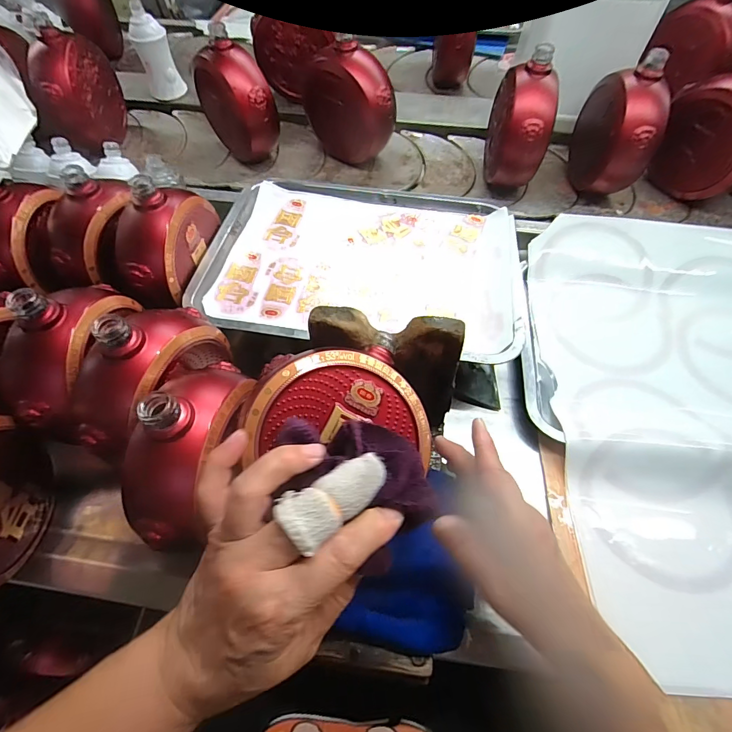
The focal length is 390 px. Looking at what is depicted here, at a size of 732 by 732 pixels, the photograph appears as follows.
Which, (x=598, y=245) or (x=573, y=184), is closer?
(x=598, y=245)

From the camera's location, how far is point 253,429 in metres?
0.26

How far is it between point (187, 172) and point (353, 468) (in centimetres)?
58.9

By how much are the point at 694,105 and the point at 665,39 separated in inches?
13.26

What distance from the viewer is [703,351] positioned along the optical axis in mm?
460

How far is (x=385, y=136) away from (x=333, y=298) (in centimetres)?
28.5

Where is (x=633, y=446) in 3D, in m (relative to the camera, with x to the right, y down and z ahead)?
(0.253, 0.076, 0.371)

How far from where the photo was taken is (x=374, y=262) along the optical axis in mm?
469

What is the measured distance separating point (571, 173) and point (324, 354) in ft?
1.76

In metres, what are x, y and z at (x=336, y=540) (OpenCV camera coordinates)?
(-0.015, 0.087, 0.196)

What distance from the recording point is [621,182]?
52.1cm

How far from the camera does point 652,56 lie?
0.47 metres

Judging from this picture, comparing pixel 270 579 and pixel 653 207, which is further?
pixel 653 207

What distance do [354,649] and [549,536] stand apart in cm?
15.1

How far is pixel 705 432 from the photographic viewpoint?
1.256 feet

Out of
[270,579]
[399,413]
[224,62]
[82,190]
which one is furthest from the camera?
[224,62]

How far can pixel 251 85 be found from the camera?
1.674ft

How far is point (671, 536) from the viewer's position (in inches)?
13.59

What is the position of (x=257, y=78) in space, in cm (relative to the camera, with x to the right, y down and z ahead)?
(-14.3, -37.9, 51.8)

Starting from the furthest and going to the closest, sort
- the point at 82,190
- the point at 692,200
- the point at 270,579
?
the point at 692,200, the point at 82,190, the point at 270,579

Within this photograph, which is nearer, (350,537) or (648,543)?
(350,537)

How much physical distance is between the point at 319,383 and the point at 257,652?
0.15m

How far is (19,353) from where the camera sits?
0.30 metres
